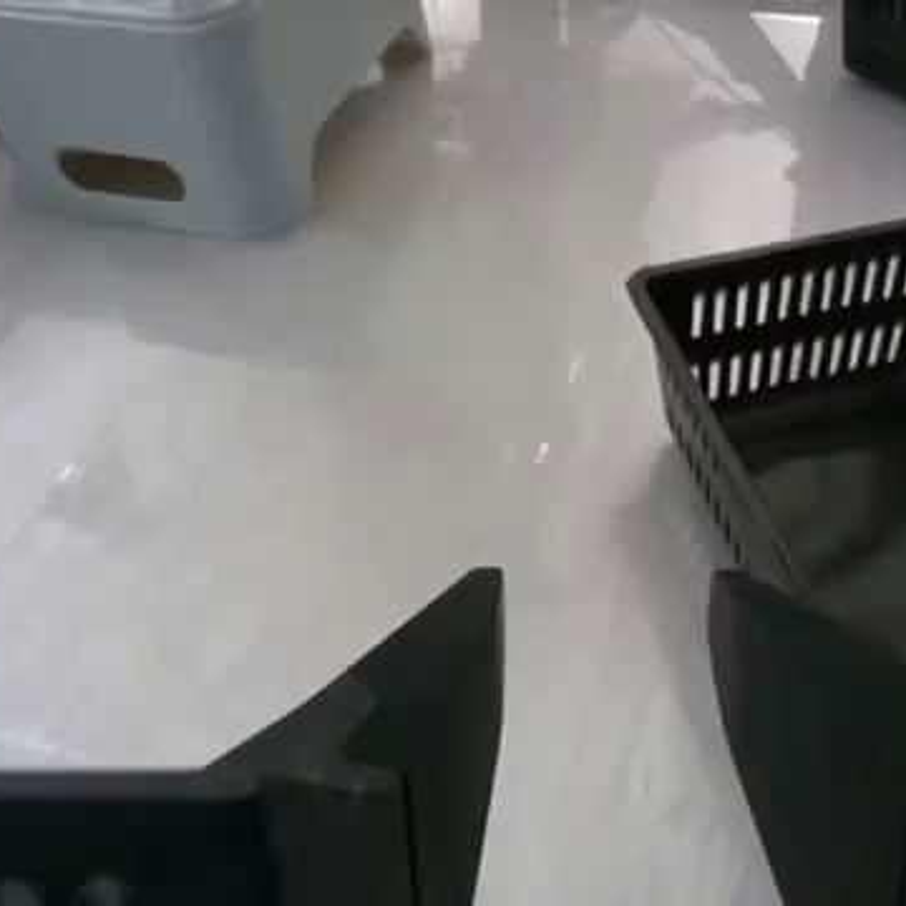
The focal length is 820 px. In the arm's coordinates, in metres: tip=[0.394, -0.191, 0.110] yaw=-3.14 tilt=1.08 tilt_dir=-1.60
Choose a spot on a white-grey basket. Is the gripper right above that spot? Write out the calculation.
White-grey basket: at (190, 101)
Spot straight below the gripper: (558, 830)
Offset right in the image ≈ -0.129 m
Offset up in the image ≈ 0.219 m
Image right, in the arm's axes = (cos(yaw), sin(yaw)) = (cos(-3.14), sin(-3.14)) = (-1.000, -0.002)
Image up, in the arm's axes = (-sin(yaw), cos(yaw)) = (0.002, -1.000)
Move = offset right * image right + offset up * image up = -0.129 * (-1.000, -0.002) + 0.219 * (0.002, -1.000) = (0.129, -0.219) m
Target = tip + move = (0.394, -0.191) + (0.129, -0.219) = (0.523, -0.410) m
Distance to move = sqrt(0.129^2 + (-0.219)^2) = 0.254 m
Lined up (within 0.02 m)? 0.254 >= 0.02, so no
